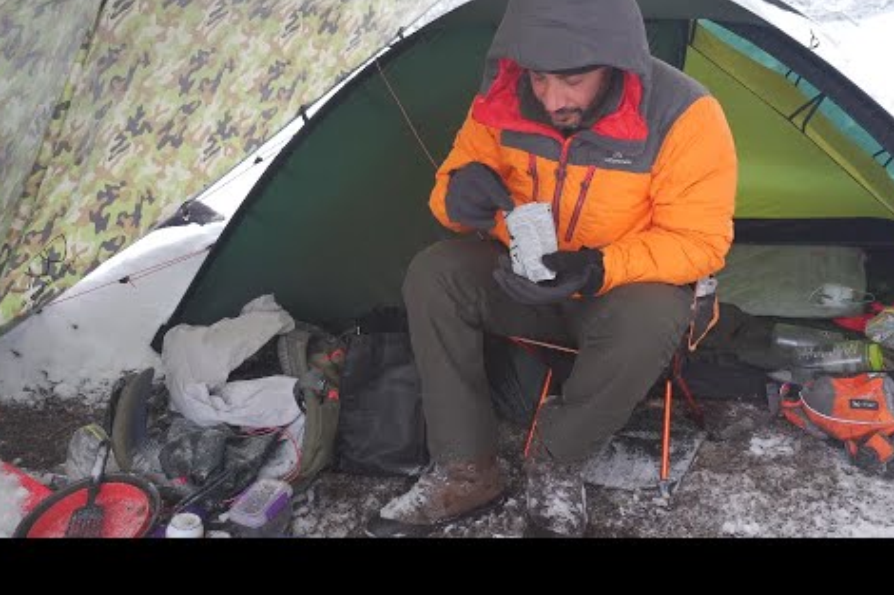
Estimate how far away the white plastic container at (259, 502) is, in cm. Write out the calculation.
Opposite edges: (225, 521), (291, 487)
Real span ~ 21.0 cm
Span in pixels = sqrt((291 - 225)**2 + (521 - 487)**2) = 74 px
Focal length ~ 820 px
Distance from the camera = focal length * real span / span in pixels = 820 * 21.0 / 74 = 232.7 cm
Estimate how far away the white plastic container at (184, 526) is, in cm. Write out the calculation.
Opposite edges: (164, 529), (204, 529)
Real span ~ 10.4 cm
Span in pixels = 204 - 164 = 40 px
Distance from the camera = focal length * real span / span in pixels = 820 * 10.4 / 40 = 213.2 cm
